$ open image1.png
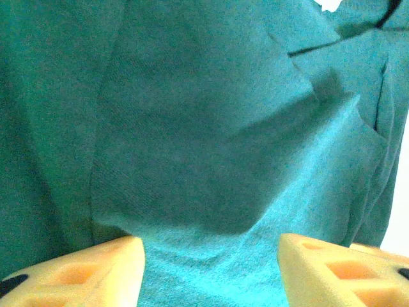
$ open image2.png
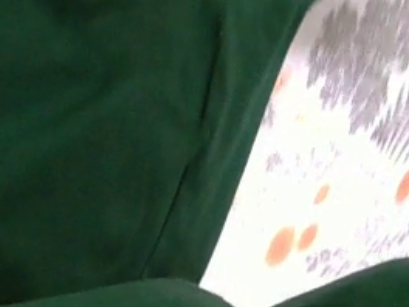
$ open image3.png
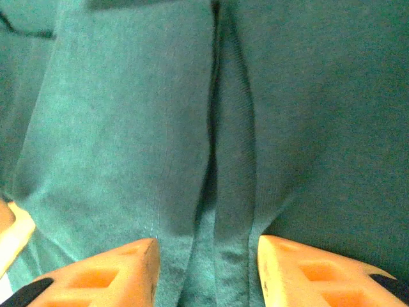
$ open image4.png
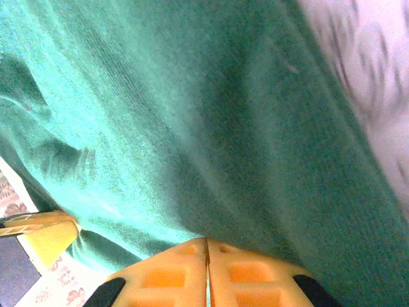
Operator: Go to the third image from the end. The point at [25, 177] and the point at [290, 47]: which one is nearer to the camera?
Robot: the point at [25, 177]
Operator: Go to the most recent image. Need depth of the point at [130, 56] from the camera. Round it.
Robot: 8 cm.
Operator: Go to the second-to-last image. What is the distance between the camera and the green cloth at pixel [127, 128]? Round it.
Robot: Its depth is about 11 cm.
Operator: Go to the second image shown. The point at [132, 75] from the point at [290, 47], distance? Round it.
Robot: It comes to 13 cm.
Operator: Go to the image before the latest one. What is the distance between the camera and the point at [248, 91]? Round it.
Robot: About 8 cm from the camera.
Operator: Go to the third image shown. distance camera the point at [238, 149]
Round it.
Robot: It's roughly 8 cm from the lens.
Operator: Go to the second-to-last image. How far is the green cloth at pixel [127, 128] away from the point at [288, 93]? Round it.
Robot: Roughly 7 cm in a straight line.
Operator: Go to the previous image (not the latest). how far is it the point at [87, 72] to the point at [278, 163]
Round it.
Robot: Roughly 10 cm in a straight line.
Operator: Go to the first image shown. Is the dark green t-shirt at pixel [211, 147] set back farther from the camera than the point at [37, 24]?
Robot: Yes.
